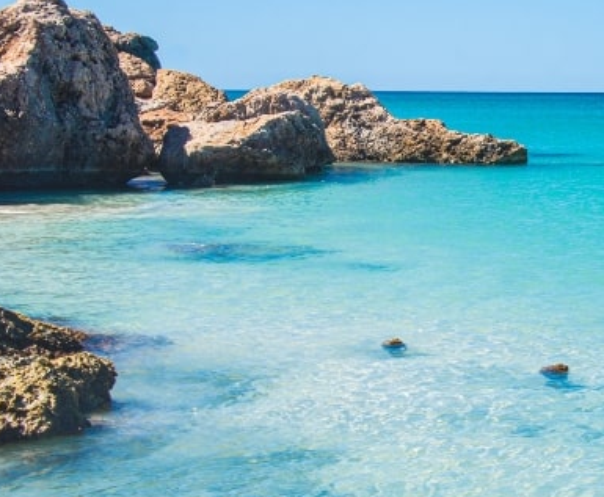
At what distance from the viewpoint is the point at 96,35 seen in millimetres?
24260

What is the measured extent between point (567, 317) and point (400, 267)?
342 centimetres

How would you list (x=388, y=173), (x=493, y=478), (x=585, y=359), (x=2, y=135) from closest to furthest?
(x=493, y=478)
(x=585, y=359)
(x=2, y=135)
(x=388, y=173)

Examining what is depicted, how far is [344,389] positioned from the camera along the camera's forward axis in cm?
887

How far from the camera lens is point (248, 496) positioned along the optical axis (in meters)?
6.74

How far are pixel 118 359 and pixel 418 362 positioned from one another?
239 cm

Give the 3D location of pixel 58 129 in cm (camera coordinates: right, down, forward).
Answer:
(-461, -227, 2323)

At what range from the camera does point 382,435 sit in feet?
25.6

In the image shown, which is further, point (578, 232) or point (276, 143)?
point (276, 143)

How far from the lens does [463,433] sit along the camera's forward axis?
7784 millimetres

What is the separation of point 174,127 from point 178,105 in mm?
3783

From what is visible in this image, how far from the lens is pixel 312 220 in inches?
758

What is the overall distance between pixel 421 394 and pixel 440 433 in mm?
931

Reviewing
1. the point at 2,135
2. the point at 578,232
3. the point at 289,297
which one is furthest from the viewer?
the point at 2,135

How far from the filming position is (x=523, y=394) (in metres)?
8.68

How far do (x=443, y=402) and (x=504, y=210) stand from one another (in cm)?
1265

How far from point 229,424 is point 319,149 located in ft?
66.9

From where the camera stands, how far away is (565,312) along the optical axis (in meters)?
11.6

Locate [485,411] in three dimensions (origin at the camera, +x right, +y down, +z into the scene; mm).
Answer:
(1276, 1136, 8264)

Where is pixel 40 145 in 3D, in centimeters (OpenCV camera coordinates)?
(-490, -195, 2295)

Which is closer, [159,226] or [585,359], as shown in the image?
[585,359]

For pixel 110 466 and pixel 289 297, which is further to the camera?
pixel 289 297

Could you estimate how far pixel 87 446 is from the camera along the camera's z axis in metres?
7.49
